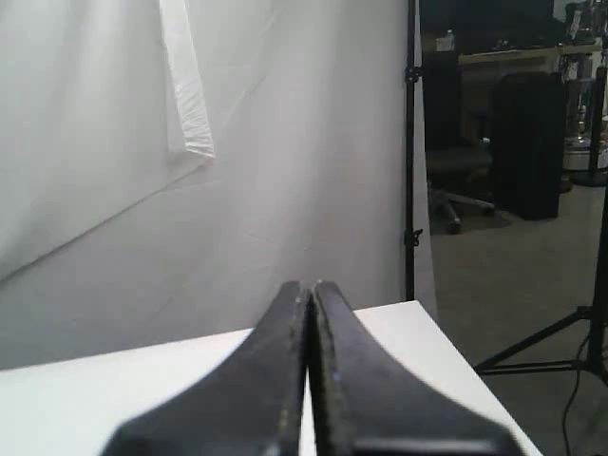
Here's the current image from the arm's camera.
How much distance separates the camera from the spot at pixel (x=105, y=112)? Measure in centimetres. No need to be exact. It's about 94 cm away.
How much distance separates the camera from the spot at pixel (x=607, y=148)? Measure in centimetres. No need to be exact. It's about 328 cm away.
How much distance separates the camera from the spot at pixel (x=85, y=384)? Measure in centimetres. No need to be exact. It's about 63 cm away.
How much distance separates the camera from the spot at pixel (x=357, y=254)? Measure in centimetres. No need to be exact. It's about 115 cm away.
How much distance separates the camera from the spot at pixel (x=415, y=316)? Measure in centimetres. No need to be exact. It's about 71 cm away.
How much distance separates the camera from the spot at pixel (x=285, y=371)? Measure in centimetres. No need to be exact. It's about 7 cm away.
